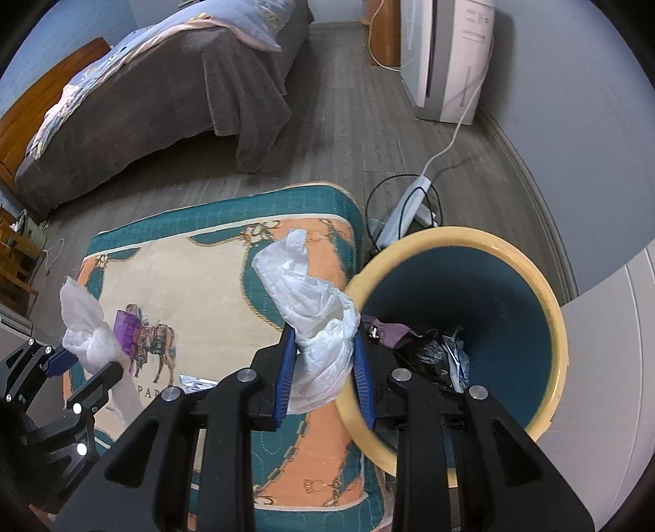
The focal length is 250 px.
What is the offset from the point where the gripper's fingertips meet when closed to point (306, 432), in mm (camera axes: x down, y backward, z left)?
(114, -66, 17)

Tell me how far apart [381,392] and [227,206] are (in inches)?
12.28

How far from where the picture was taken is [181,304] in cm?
27.8

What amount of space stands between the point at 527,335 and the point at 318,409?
259 mm

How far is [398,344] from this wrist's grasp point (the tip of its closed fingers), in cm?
26.2

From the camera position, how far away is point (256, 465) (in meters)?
0.180

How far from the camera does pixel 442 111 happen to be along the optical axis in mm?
713

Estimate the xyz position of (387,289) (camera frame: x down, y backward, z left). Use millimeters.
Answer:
(23, -262, -67)

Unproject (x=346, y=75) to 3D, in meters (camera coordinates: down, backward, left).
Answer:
(-0.988, -1.005, -0.112)

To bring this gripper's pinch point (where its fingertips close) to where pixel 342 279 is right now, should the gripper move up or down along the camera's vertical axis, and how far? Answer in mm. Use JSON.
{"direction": "up", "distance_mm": 24}

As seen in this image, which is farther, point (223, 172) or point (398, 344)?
point (223, 172)

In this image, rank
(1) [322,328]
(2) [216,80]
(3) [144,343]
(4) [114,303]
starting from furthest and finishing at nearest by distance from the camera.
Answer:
(2) [216,80], (4) [114,303], (3) [144,343], (1) [322,328]

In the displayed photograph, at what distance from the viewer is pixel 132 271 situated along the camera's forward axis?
1.021 ft

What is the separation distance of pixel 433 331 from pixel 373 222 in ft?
0.932

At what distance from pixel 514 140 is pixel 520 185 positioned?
155 mm

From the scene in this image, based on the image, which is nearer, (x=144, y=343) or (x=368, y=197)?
(x=144, y=343)

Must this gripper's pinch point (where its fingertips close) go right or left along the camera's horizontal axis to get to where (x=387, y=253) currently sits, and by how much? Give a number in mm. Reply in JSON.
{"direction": "right", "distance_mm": 60}

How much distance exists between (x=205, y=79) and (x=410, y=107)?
2.471 feet

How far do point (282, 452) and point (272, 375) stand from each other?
17.4cm

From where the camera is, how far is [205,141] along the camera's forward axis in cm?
83.8

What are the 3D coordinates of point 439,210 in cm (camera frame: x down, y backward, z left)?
(-14.4, -56.8, -28.5)

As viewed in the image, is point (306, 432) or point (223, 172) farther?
point (223, 172)

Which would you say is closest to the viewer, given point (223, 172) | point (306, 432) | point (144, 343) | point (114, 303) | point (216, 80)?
point (306, 432)

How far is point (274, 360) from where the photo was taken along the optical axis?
3.47 inches

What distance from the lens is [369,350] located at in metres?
0.095

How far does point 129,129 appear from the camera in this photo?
560mm

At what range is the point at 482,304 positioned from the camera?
0.965 ft
